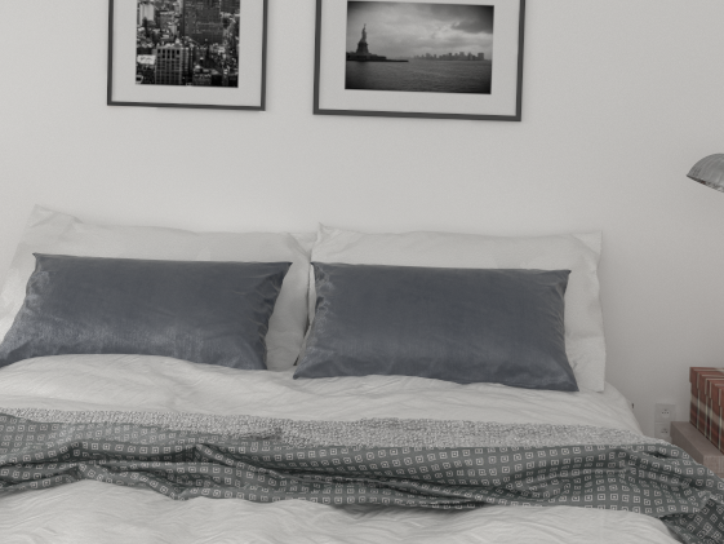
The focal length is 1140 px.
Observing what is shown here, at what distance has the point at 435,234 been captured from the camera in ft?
12.3

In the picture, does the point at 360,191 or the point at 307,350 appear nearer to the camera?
the point at 307,350

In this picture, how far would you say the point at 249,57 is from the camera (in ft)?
13.1

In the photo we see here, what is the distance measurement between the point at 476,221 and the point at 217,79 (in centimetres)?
102

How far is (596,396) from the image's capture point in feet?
11.0

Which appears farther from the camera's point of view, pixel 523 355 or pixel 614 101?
pixel 614 101

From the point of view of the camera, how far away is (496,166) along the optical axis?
395 cm

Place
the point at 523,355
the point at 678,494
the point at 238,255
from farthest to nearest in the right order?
the point at 238,255
the point at 523,355
the point at 678,494

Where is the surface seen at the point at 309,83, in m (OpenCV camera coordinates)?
(-0.18, -0.65, 3.98)

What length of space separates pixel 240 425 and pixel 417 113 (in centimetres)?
176

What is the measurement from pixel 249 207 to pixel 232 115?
0.32 meters

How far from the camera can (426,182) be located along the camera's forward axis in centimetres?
397

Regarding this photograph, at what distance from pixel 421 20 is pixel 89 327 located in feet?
4.99

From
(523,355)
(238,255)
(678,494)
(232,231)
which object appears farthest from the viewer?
(232,231)

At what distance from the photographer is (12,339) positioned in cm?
342

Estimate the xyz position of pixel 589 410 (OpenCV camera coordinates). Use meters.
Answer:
(0.62, 0.38, 3.09)

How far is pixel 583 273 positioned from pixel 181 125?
1.48m

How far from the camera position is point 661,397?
396cm

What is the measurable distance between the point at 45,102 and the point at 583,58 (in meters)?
1.87

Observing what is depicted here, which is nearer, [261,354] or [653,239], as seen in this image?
[261,354]

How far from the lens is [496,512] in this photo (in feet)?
6.69

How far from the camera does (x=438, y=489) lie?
213 cm

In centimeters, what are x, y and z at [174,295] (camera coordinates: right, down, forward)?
(-55, 7, 347)
